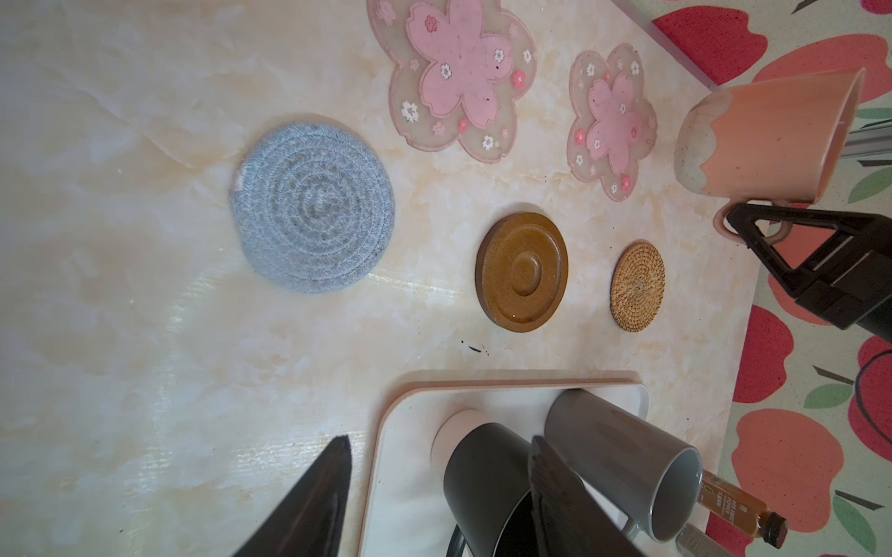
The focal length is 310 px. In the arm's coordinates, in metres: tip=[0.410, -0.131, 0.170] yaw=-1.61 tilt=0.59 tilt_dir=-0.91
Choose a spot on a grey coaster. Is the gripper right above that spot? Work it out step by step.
Grey coaster: at (311, 192)
Where the gripper would land: (339, 325)
Offset right in the picture ≈ -0.017 m
Offset up in the picture ≈ 0.089 m
Picture right, in the arm's axes = (cos(yaw), sin(yaw)) = (cos(-1.61), sin(-1.61)) = (-0.039, -0.999)
Picture up, in the arm's axes = (-sin(yaw), cos(yaw)) = (0.999, -0.039)
Move = offset right * picture right + offset up * picture up = -0.017 * (-0.039, -0.999) + 0.089 * (0.999, -0.039) = (0.090, 0.014) m
Target = tip + move = (0.410, -0.131) + (0.090, 0.014) = (0.500, -0.117) m
Length of the move = sqrt(0.090^2 + 0.014^2) = 0.091 m
Lined up (within 0.02 m)? 0.091 >= 0.02, so no
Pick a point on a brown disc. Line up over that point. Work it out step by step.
Brown disc: at (521, 256)
Where the gripper would land: (339, 325)
Offset right in the picture ≈ 0.170 m
Offset up in the picture ≈ 0.044 m
Picture right, in the arm's axes = (cos(yaw), sin(yaw)) = (cos(-1.61), sin(-1.61)) = (-0.039, -0.999)
Picture up, in the arm's axes = (-sin(yaw), cos(yaw)) = (0.999, -0.039)
Move = offset right * picture right + offset up * picture up = 0.170 * (-0.039, -0.999) + 0.044 * (0.999, -0.039) = (0.037, -0.172) m
Target = tip + move = (0.410, -0.131) + (0.037, -0.172) = (0.447, -0.303) m
Length of the move = sqrt(0.037^2 + (-0.172)^2) = 0.176 m
Lined up already (within 0.02 m)? 0.176 >= 0.02, so no
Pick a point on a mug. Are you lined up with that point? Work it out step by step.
Mug: at (639, 465)
Where the gripper would land: (339, 325)
Offset right in the picture ≈ 0.226 m
Offset up in the picture ≈ -0.120 m
Picture right, in the arm's axes = (cos(yaw), sin(yaw)) = (cos(-1.61), sin(-1.61)) = (-0.039, -0.999)
Picture up, in the arm's axes = (-sin(yaw), cos(yaw)) = (0.999, -0.039)
Move = offset right * picture right + offset up * picture up = 0.226 * (-0.039, -0.999) + (-0.120) * (0.999, -0.039) = (-0.129, -0.221) m
Target = tip + move = (0.410, -0.131) + (-0.129, -0.221) = (0.281, -0.352) m
Length of the move = sqrt((-0.129)^2 + (-0.221)^2) = 0.256 m
Lined up (within 0.02 m)? 0.256 >= 0.02, so no
